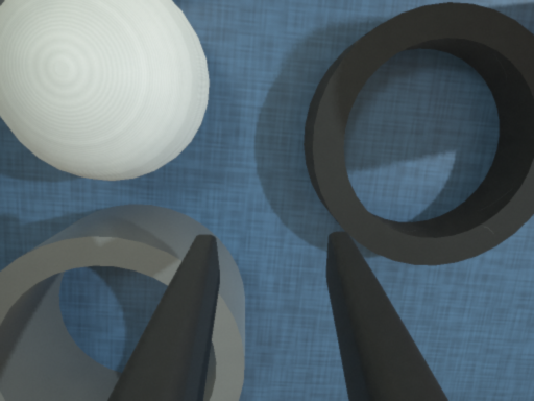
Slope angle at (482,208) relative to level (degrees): 90
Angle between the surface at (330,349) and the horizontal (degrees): 0
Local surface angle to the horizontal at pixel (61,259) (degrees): 0
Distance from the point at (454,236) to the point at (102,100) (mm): 138
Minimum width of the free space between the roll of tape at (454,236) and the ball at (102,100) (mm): 40
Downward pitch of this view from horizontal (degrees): 78
